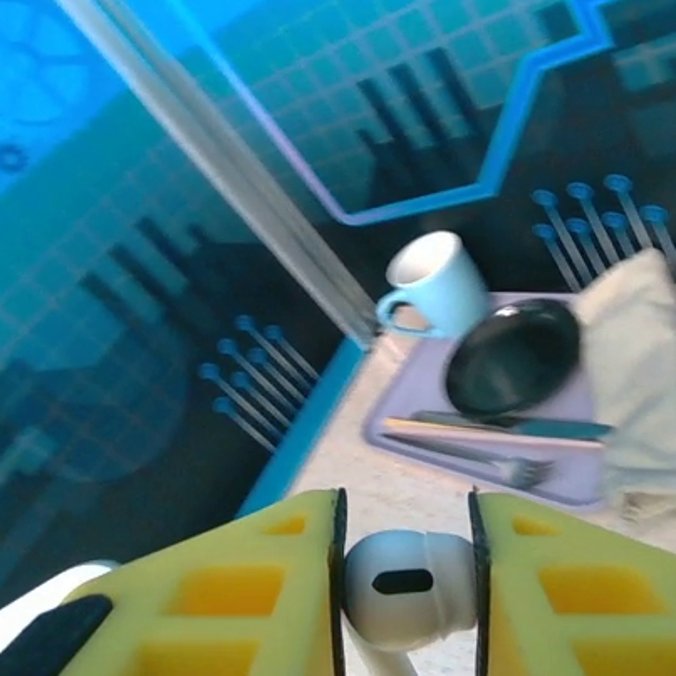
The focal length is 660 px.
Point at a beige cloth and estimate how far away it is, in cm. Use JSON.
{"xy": [663, 457], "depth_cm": 46.8}
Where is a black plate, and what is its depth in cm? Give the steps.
Position in the image: (519, 356)
Endpoints: (447, 392), (578, 327)
Size in pixels = sqrt((578 - 447)^2 + (392 - 327)^2) = 146 px
True size ≈ 14.3 cm
Depth = focal length * true size / size in pixels = 660 * 14.3 / 146 = 64.6 cm
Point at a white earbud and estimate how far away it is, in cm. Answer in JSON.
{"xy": [410, 579], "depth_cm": 8.6}
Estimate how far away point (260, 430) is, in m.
0.794
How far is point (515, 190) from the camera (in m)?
0.637
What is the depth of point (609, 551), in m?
0.071
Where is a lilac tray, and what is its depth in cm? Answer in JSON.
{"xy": [415, 390], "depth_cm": 71.5}
